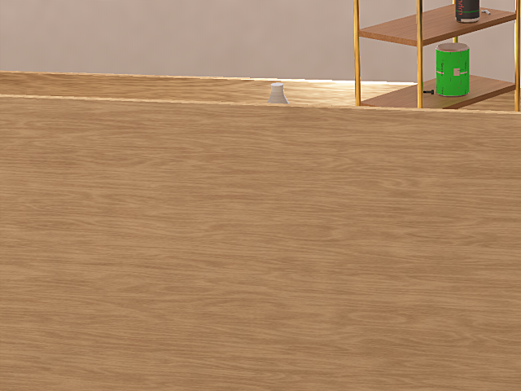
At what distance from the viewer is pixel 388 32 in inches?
163.88

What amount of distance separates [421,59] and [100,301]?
0.872m

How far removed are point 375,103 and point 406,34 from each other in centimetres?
18.2

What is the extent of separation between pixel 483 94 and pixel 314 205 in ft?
1.825

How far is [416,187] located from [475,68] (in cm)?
360.2

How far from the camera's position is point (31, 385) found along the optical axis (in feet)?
13.992

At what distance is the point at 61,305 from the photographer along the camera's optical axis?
4.184 metres

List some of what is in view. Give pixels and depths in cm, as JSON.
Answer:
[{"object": "can", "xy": [453, 70], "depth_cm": 422.9}]

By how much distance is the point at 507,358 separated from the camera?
3955mm

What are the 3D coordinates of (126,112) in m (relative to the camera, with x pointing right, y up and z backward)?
(-0.282, 0.176, -4.004)

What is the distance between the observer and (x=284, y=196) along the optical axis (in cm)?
397.1

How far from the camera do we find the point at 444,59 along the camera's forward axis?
4229 mm

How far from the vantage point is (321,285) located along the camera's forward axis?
13.160 ft

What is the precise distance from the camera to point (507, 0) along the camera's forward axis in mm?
7271

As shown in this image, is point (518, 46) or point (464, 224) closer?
point (464, 224)

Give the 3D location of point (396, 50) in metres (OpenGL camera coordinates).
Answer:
(0.540, 0.579, -7.582)

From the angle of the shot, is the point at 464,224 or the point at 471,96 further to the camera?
the point at 471,96
